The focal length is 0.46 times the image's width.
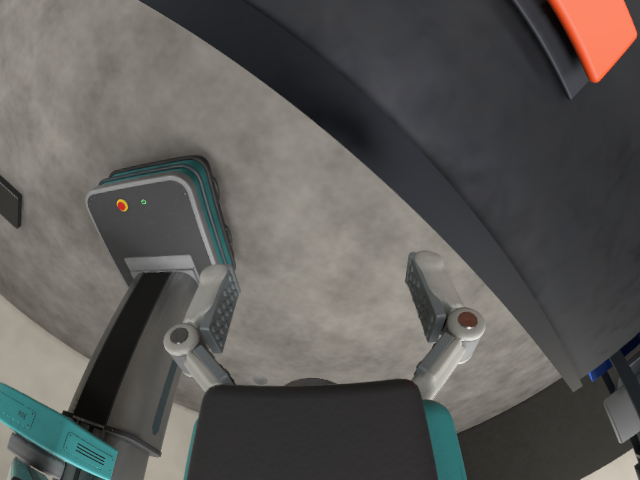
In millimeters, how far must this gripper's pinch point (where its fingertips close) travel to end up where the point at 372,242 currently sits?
1208

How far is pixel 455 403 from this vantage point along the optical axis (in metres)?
2.50

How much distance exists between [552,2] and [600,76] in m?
0.06

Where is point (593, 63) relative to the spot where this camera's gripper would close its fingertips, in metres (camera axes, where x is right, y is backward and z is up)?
(0.174, 0.013, 0.126)

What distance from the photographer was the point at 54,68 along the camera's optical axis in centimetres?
75.4

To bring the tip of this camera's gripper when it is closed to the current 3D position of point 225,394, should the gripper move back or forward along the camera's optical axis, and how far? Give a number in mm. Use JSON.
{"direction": "back", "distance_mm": 83}

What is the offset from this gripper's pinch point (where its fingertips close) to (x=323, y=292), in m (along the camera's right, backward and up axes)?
(0.017, -1.363, -0.252)

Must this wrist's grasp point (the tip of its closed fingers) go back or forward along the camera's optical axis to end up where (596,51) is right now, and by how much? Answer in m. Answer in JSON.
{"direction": "back", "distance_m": 0.018}

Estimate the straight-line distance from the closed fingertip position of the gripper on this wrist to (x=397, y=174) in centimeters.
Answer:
9.1

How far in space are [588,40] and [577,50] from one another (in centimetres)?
1.2

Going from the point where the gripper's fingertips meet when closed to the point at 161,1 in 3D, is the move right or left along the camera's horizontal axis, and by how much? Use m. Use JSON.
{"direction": "left", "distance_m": 0.088}

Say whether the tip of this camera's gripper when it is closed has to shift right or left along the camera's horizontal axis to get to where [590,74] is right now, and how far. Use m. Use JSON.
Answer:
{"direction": "right", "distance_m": 0.177}

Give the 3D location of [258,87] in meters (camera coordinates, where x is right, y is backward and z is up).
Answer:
(-0.212, -0.917, 0.526)

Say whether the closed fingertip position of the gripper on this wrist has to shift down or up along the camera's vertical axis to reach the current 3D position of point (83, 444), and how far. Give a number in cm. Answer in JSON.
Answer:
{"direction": "down", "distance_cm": 40.7}

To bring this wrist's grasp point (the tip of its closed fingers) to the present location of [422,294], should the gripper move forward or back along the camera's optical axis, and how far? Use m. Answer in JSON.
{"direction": "back", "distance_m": 0.020}

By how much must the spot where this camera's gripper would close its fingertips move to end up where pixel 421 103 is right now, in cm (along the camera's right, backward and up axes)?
(6.4, -4.6, 9.9)

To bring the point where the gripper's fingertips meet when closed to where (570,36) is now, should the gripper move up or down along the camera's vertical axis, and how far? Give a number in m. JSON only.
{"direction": "up", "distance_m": 0.138}

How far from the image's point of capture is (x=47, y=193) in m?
1.10

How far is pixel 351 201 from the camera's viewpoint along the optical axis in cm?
118.5
